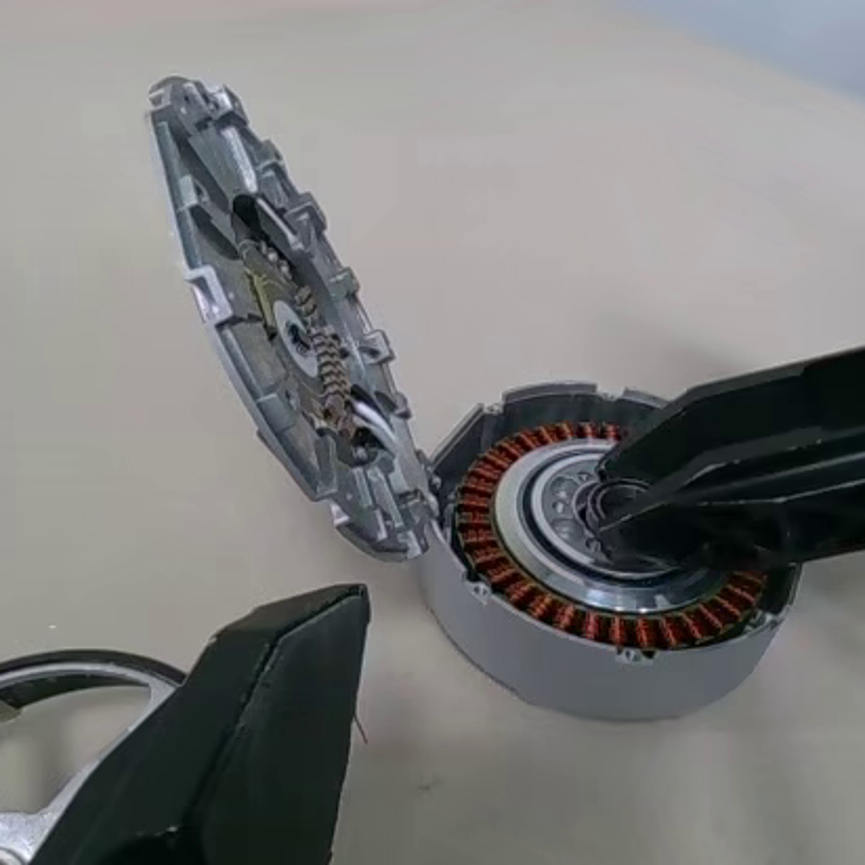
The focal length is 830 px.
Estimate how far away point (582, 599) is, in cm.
16.7
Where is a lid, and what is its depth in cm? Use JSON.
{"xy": [303, 351], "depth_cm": 14.0}
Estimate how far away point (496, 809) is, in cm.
15.5
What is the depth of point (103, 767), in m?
0.065
